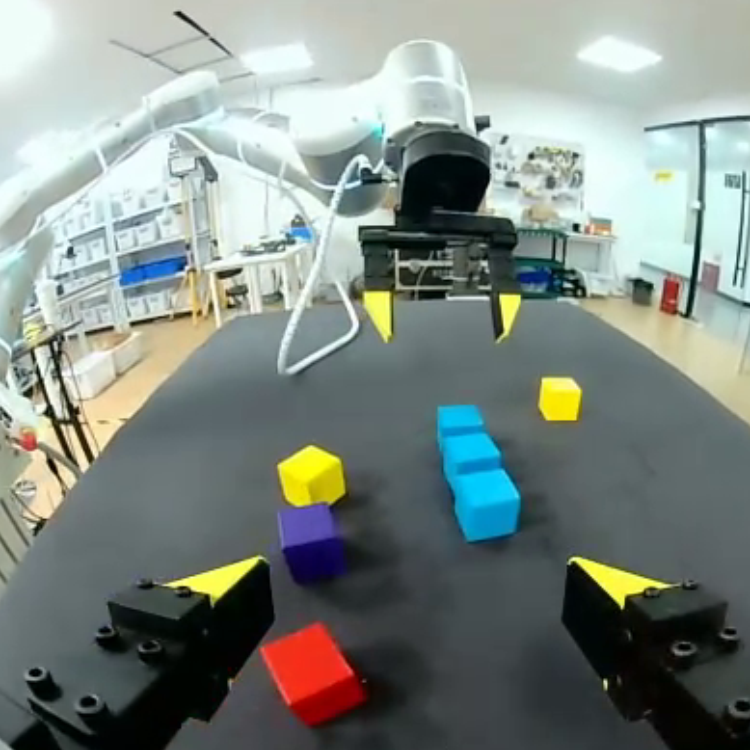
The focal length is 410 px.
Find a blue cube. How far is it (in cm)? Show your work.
Pixel: (486, 494)
Edges: (481, 471), (493, 537)
Size in pixels = √((493 - 481)² + (537 - 471)²) = 67 px
True size ≈ 4.0 cm
Depth = focal length × true size / size in pixels = 410 × 4.0 / 67 = 24.5 cm
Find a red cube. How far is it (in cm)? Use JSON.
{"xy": [315, 677], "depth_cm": 12.7}
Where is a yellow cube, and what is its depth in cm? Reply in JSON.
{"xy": [311, 475], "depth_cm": 24.1}
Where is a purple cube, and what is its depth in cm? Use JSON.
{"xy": [311, 542], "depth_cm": 19.2}
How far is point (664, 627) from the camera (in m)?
0.06
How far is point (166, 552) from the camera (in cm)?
21.0
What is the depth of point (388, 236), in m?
0.31
